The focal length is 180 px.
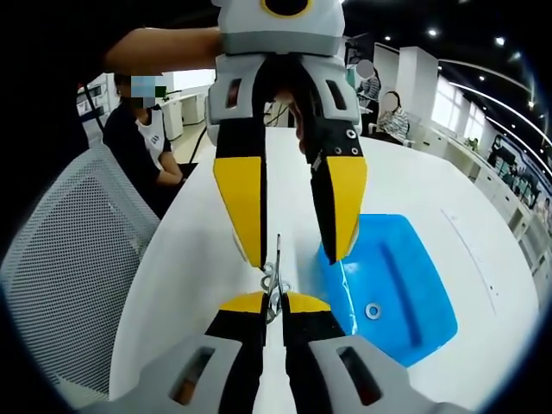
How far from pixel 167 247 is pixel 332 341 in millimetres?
225

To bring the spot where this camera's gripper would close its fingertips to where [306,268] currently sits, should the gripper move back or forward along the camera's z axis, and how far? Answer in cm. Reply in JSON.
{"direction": "forward", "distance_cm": 7.5}

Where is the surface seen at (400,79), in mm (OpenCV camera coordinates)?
(2683, -2860, 2508)

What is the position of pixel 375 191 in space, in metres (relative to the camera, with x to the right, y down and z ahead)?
(0.201, -0.040, 0.336)

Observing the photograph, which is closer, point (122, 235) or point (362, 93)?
point (122, 235)

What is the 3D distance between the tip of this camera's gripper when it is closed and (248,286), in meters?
0.07

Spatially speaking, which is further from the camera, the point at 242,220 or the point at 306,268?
the point at 306,268

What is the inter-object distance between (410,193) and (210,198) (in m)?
0.43

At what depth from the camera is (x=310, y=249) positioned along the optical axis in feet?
0.73

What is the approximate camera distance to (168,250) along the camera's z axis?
0.20m

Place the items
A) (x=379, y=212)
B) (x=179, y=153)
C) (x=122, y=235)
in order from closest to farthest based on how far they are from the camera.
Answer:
(x=122, y=235)
(x=379, y=212)
(x=179, y=153)

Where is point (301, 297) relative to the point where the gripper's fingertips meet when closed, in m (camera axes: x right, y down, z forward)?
(0.010, -0.009, -0.025)

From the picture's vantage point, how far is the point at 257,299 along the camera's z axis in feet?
0.30

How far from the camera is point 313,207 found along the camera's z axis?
11.21 inches

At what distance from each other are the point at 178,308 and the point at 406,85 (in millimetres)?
4556

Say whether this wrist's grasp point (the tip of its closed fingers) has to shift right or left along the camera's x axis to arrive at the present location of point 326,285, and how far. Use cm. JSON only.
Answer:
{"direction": "right", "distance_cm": 4.6}

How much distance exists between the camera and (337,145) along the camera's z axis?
8.1 centimetres

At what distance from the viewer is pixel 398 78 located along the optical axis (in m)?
2.54

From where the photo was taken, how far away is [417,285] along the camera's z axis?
150mm

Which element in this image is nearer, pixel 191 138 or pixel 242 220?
pixel 242 220

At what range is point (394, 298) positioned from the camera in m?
0.16

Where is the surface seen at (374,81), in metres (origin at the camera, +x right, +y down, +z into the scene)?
(1.048, -1.396, 1.395)

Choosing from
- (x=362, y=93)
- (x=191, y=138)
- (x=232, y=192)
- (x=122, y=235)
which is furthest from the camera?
(x=191, y=138)

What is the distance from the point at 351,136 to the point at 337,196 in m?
0.03

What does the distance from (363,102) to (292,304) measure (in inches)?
95.01

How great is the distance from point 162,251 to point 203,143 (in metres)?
2.78

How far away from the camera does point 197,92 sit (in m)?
3.27
